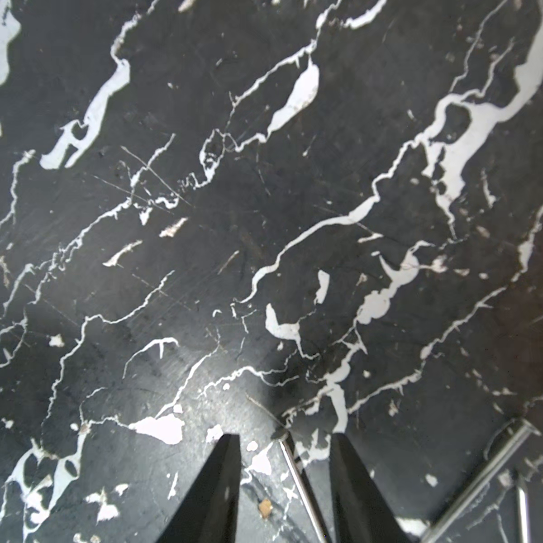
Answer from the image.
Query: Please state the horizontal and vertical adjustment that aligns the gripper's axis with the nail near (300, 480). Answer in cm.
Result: You'd move 0.5 cm to the right and 3.0 cm down.
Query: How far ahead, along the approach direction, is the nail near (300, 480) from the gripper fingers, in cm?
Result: About 0.9 cm along the axis.
